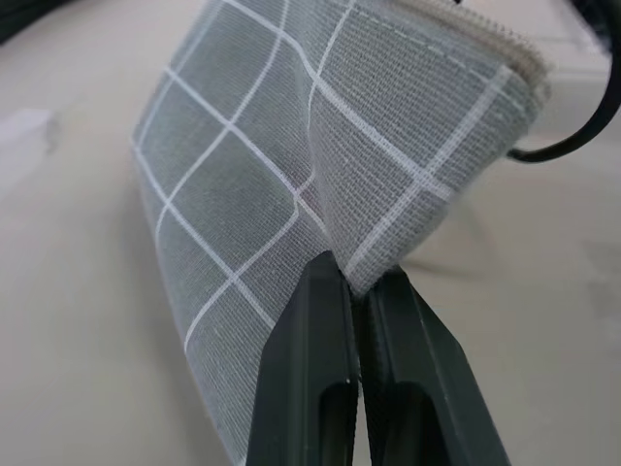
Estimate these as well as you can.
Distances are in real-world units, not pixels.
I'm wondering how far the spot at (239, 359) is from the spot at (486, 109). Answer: 8 cm
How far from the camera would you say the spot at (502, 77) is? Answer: 6 cm
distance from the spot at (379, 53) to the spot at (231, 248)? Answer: 7 cm
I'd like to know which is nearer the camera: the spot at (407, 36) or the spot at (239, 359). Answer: The spot at (407, 36)
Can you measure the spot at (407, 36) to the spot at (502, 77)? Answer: 2 cm
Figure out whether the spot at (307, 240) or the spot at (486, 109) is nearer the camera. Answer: The spot at (486, 109)
